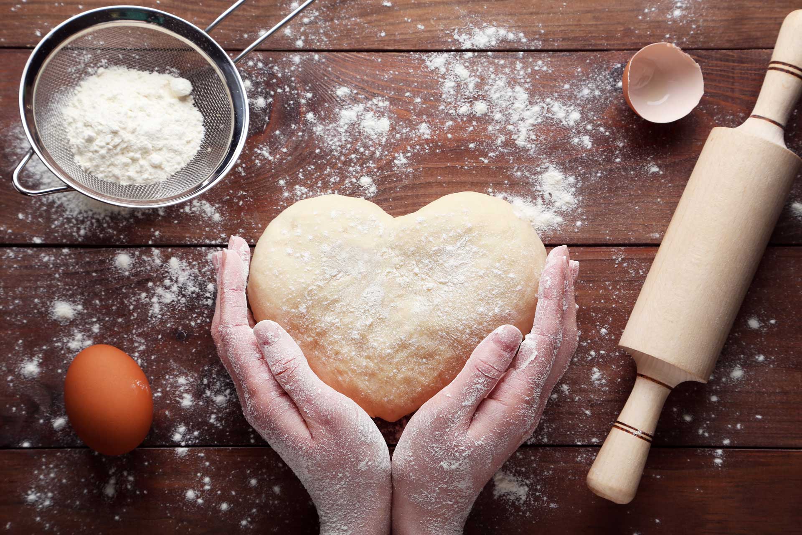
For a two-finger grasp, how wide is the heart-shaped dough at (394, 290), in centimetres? 14.7
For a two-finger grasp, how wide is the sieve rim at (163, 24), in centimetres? 12.1
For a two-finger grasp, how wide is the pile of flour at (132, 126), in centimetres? 7.3
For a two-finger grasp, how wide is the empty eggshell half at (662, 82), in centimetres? 4.4
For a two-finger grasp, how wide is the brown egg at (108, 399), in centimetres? 4.3
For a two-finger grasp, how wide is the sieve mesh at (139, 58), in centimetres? 11.0
